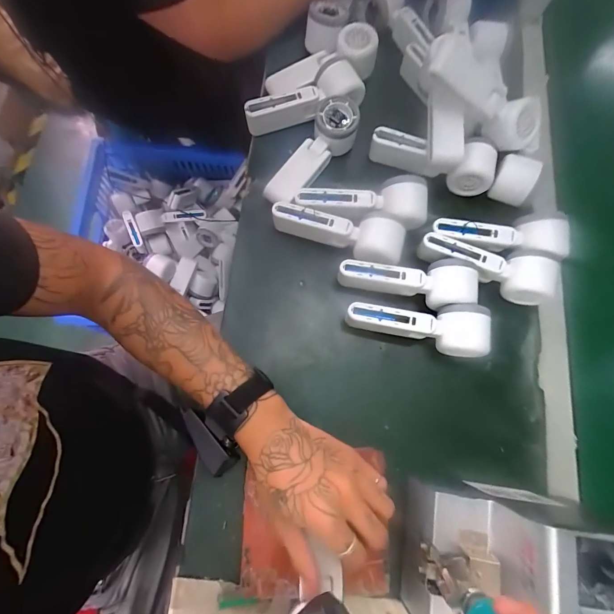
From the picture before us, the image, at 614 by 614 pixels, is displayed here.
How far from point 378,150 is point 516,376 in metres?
0.337

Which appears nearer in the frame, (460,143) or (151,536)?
(460,143)

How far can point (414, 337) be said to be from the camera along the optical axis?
16.70 inches

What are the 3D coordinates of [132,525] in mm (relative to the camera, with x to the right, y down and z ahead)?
(-259, 325, 500)

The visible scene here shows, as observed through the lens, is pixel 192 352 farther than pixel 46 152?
No

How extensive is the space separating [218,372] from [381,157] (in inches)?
13.99

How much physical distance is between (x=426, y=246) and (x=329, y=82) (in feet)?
0.842

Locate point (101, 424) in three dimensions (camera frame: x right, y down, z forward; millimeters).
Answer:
(-292, 167, 480)

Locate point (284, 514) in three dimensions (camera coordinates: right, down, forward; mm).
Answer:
(-19, 175, 286)

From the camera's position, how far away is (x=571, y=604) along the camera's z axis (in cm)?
23.8

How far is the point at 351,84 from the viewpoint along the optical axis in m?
0.460

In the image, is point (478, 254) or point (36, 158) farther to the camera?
point (36, 158)

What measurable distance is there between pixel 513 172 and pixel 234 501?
1.718ft

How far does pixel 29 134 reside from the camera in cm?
111.4

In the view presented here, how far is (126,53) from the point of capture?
1.809 feet

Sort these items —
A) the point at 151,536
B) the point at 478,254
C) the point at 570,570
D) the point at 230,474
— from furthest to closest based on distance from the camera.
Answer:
1. the point at 151,536
2. the point at 478,254
3. the point at 230,474
4. the point at 570,570

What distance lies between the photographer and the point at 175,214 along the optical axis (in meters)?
0.801

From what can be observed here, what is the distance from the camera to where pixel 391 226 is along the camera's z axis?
410 mm

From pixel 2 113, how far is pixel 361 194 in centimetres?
130.5

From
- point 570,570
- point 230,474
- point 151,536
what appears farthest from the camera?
point 151,536

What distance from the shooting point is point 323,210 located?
42.5 centimetres

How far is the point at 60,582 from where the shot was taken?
0.479m

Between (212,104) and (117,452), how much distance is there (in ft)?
2.092
